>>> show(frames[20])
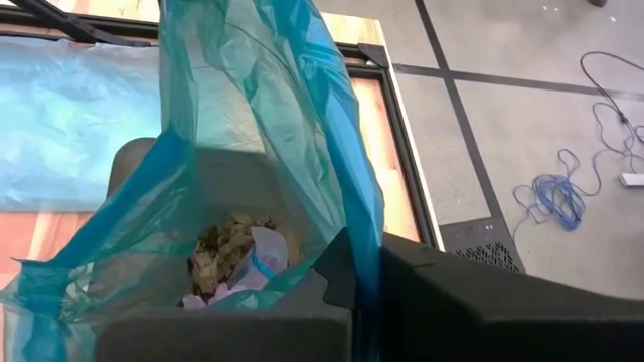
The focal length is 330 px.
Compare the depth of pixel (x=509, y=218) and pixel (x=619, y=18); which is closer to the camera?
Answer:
Pixel (x=509, y=218).
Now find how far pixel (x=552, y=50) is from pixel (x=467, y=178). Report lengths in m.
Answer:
1.58 m.
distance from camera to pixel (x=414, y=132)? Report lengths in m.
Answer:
1.70 m.
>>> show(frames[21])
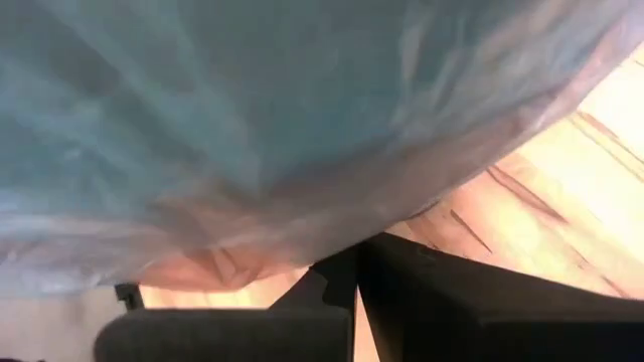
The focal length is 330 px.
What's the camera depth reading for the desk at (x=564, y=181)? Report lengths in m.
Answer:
0.20 m.
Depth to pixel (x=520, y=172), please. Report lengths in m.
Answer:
0.21 m.
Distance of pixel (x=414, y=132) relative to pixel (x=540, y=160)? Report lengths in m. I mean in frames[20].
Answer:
0.81 m.
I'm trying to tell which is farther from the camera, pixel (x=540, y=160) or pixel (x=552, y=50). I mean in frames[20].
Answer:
Pixel (x=552, y=50).
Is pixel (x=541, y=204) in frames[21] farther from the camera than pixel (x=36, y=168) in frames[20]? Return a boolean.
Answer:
False
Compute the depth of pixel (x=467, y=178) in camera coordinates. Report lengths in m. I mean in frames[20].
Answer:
1.67 m.
